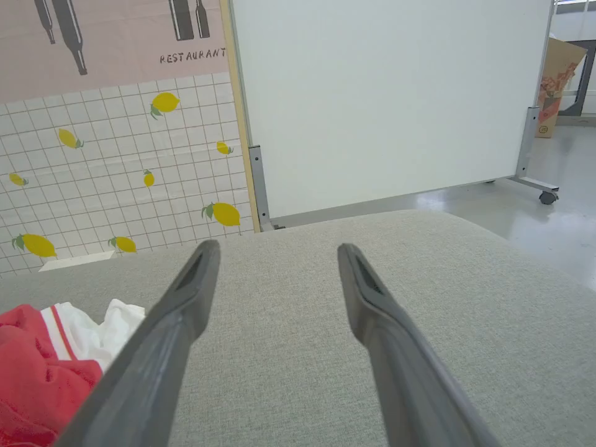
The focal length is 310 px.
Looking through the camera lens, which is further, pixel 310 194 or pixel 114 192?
pixel 310 194

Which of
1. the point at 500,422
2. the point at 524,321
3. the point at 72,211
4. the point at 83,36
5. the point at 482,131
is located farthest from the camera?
the point at 482,131

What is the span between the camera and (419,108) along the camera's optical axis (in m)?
1.20

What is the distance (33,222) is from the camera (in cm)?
84.6

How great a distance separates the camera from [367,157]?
1.23m

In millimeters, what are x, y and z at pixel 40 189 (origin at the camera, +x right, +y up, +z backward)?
(-756, 100, -814)

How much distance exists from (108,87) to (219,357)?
820mm

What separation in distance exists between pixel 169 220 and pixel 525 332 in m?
0.91

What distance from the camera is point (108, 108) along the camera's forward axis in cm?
78.0

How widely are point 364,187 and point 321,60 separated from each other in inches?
19.94

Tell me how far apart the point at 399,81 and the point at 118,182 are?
1.01 metres

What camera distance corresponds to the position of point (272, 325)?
293 millimetres

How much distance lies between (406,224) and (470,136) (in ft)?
3.35

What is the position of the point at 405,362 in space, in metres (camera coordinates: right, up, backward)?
(0.023, -0.030, -0.068)

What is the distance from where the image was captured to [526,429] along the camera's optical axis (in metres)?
0.21

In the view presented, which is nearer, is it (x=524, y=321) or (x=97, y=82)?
(x=524, y=321)

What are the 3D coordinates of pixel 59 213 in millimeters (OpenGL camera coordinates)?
(-726, 29, -855)

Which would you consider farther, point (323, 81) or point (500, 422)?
point (323, 81)

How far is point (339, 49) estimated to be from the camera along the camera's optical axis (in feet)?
3.40

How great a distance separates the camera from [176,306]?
7.6 centimetres

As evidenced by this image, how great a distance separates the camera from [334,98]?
110.0 centimetres

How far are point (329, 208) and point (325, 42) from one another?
0.60 meters

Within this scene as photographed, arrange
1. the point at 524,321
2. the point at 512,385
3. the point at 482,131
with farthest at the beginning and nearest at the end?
the point at 482,131 > the point at 524,321 > the point at 512,385
